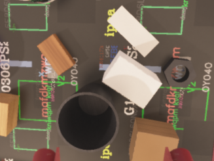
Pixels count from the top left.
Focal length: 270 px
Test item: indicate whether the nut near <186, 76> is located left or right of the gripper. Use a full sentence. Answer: To bring the tool in line with the nut near <186, 76>, nudge it right.
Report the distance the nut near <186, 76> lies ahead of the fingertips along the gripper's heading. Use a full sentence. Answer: For the fingertips to be even with the nut near <186, 76>, the arm must advance 0.225 metres.
